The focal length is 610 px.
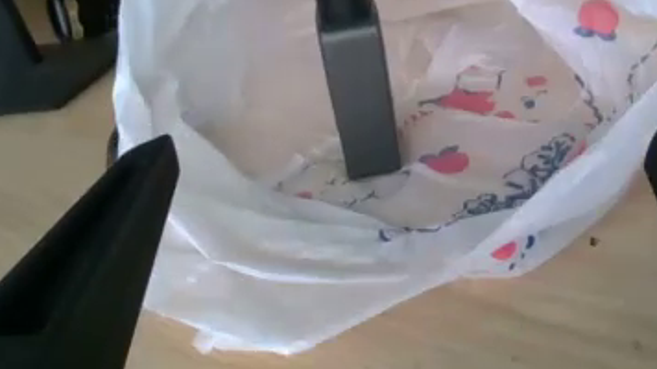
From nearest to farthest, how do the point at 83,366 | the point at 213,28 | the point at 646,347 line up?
1. the point at 83,366
2. the point at 646,347
3. the point at 213,28

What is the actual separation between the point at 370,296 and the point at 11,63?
65.2 centimetres

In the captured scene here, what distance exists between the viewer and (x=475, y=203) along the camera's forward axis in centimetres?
35.8

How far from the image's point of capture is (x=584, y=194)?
28.9cm

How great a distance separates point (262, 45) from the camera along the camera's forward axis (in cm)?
47.0

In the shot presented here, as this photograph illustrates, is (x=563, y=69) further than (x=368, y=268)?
Yes

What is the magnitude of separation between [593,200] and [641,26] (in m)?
0.135

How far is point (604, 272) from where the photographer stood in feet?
0.965

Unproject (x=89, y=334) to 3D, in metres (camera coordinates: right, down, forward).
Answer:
(-0.033, 0.021, 0.086)

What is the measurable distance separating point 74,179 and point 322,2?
10.38 inches

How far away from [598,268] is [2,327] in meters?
0.280

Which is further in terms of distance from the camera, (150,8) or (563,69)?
(563,69)

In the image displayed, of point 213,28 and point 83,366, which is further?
point 213,28

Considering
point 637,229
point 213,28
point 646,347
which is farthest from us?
point 213,28

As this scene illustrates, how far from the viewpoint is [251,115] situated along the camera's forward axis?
46.8 cm

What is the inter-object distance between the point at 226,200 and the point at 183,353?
0.086 meters

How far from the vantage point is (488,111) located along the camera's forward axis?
451 millimetres

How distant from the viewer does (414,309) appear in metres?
0.301

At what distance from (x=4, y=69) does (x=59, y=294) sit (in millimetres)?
778

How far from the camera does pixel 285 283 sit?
0.300 meters

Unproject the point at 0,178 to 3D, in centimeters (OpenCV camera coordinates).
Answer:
(-27.4, -0.5, 53.1)

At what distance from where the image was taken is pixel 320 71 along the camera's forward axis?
50.3 cm

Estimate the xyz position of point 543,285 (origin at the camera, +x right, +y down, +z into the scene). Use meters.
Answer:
(0.108, 0.050, 0.297)
